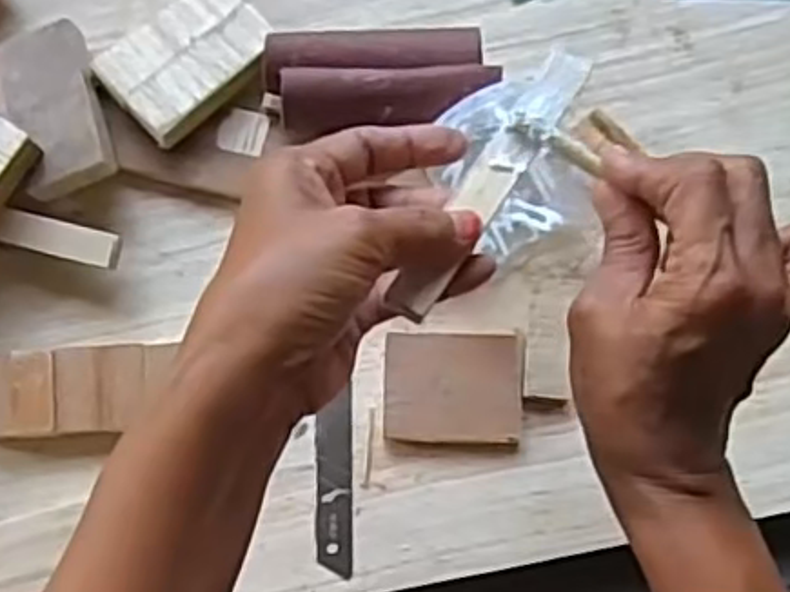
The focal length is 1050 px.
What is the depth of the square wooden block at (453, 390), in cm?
49.6
